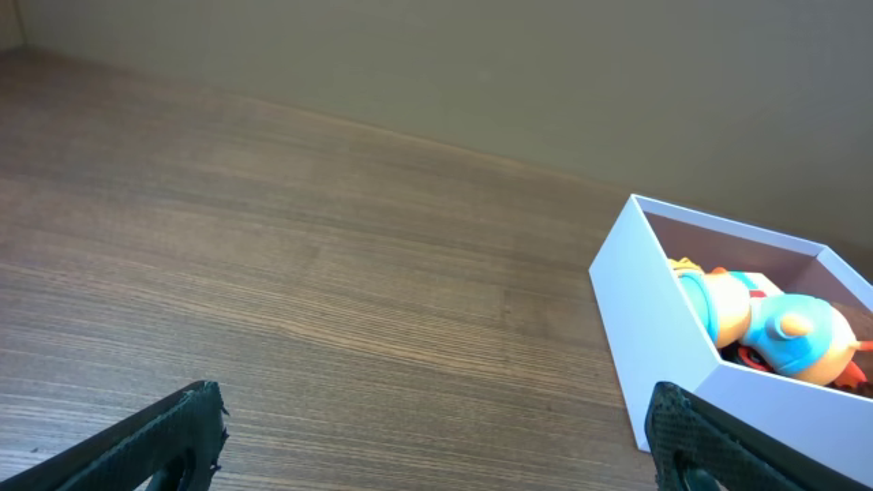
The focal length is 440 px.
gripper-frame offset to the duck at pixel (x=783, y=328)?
right by 21.5 cm, down by 9.2 cm, forward by 15.1 cm
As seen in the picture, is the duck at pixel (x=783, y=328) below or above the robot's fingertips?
above
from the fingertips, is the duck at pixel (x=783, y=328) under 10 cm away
no
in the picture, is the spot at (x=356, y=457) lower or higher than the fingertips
lower
